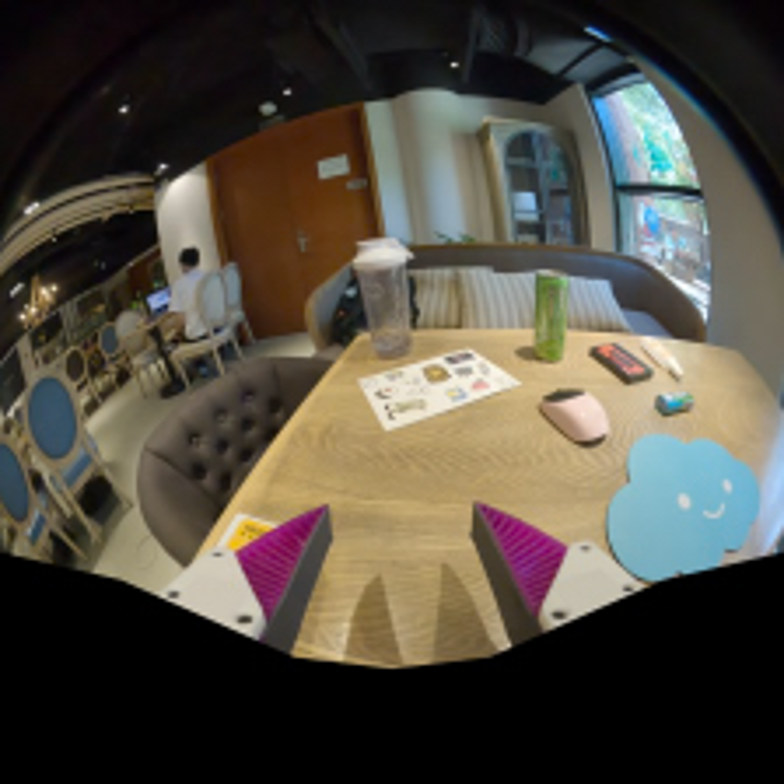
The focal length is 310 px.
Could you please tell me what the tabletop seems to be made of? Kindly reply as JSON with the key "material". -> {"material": "wood"}
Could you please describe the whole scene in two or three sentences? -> The view shows an indoor seating area that looks like a café, with a gripper's two purple-padded fingers reaching over a table holding several small items. Behind the table are a cushioned sofa, a brown door and a cabinet, with a window on the right. On the left there are more chairs, and a person in a white top is sitting near a lit screen.
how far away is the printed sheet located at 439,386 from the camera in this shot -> 0.460 metres
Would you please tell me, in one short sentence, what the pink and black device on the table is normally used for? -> It is a computer mouse, used to move the pointer and click on things on a screen.
